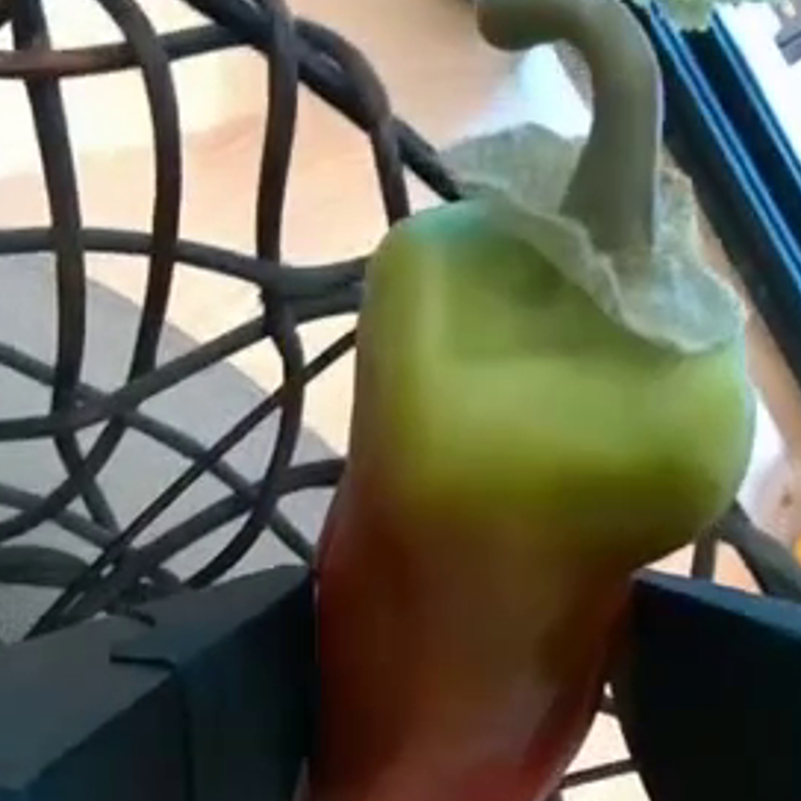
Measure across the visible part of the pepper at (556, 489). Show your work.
Real span ~ 3.2 cm
Edge pixels: (347, 453), (716, 518)
Span in the image = sqrt((716 - 347)**2 + (518 - 453)**2) = 375 px
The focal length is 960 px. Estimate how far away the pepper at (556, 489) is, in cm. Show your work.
Depth = focal length * real span / span in the image = 960 * 3.2 / 375 = 8.2 cm
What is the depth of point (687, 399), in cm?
7.7
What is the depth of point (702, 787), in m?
0.081
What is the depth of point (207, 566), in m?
0.170
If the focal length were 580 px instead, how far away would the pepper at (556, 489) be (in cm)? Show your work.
Depth = focal length * real span / span in the image = 580 * 3.2 / 375 = 4.9 cm
